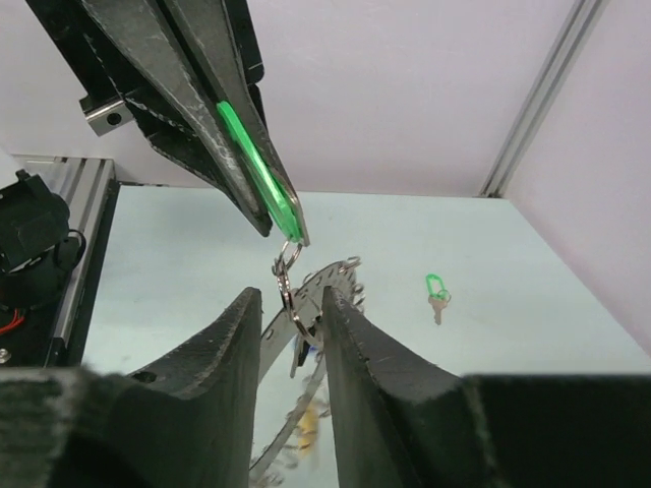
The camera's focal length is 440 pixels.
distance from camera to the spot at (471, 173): 888 millimetres
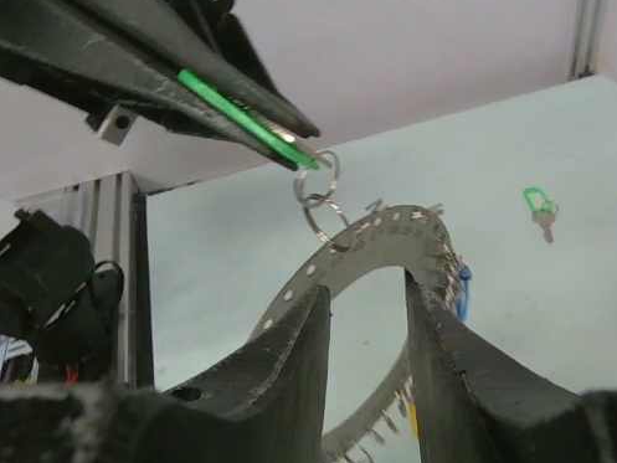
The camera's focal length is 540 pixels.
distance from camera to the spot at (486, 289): 511 millimetres
